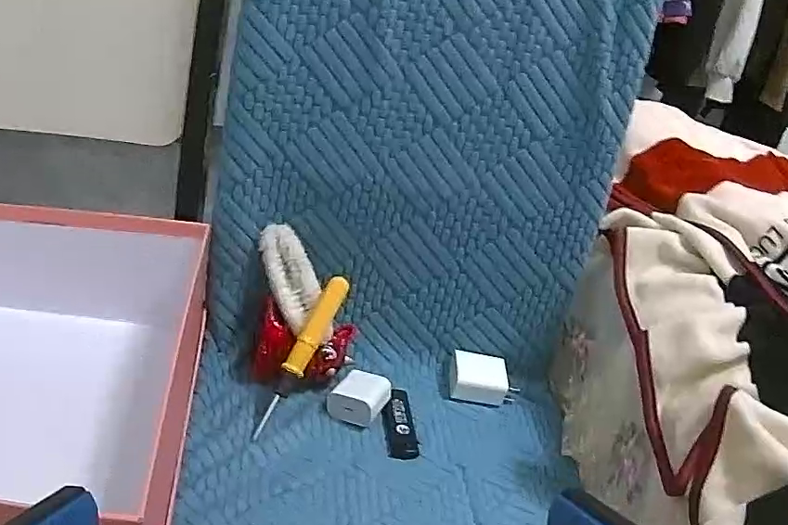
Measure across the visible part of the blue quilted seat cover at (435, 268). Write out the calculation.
Actual size ≈ 35.1 cm
Edge pixels: (213, 229), (570, 292)
Size in pixels = √((570 - 213)² + (292 - 229)²) = 363 px
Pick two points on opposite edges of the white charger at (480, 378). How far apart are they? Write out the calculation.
Actual size ≈ 6.0 cm
Edge pixels: (449, 373), (509, 384)
Size in pixels = √((509 - 449)² + (384 - 373)²) = 61 px
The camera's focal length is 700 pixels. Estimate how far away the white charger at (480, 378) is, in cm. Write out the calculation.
Depth = focal length · actual size / size in pixels = 700 · 6.0 / 61 = 68.9 cm
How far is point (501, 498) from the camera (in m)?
0.567
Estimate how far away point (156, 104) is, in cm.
58.5
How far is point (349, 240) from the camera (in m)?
0.638
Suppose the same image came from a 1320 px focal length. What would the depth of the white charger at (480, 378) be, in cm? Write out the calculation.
Depth = focal length · actual size / size in pixels = 1320 · 6.0 / 61 = 129.8 cm
